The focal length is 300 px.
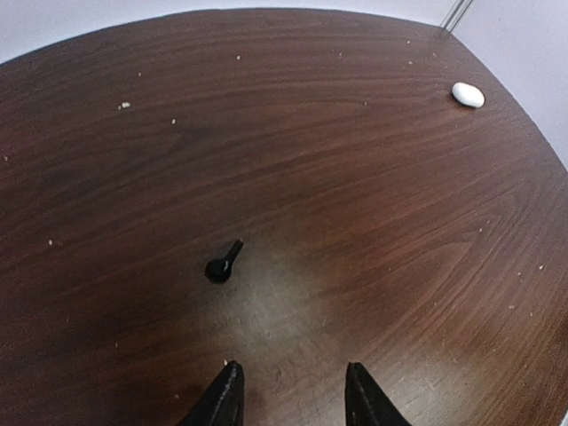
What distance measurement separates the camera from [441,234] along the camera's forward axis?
0.855 ft

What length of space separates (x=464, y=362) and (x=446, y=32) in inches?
28.79

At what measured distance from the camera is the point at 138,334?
0.163 meters

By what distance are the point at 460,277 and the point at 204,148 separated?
0.255m

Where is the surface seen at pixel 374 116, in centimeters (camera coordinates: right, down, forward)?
(9.1, -11.7, 31.0)

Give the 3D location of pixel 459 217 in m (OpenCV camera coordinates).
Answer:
(0.174, -0.005, 0.278)

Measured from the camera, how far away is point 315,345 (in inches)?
7.43

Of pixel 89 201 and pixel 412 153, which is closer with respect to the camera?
pixel 89 201

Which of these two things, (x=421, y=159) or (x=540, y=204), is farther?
(x=540, y=204)

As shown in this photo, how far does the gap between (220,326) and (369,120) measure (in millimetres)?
253

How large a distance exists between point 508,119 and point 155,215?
594 millimetres

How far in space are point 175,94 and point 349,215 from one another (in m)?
0.197

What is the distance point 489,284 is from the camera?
0.252 m

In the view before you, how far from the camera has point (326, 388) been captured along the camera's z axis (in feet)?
0.581

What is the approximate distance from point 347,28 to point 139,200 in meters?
0.409

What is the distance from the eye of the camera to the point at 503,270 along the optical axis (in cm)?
26.6

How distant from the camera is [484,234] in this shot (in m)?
0.279

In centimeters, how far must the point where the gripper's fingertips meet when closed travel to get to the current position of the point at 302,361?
9.7

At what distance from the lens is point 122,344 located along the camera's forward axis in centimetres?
15.7

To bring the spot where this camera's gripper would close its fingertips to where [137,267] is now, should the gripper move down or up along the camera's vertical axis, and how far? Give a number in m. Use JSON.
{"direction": "up", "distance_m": 0.023}

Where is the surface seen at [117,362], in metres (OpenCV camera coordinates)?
(-0.109, 0.087, 0.151)

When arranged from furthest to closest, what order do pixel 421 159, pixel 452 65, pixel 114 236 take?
1. pixel 452 65
2. pixel 421 159
3. pixel 114 236

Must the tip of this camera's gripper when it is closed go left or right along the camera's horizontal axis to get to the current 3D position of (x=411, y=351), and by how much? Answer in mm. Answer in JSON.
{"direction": "right", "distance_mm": 91}

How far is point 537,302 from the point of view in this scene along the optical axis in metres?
0.262

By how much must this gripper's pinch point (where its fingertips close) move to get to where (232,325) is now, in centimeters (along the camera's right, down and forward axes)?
(-3.9, 1.3, 8.9)

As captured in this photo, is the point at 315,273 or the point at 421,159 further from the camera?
the point at 421,159

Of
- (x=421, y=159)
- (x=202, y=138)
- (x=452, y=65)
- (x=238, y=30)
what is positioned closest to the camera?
(x=202, y=138)
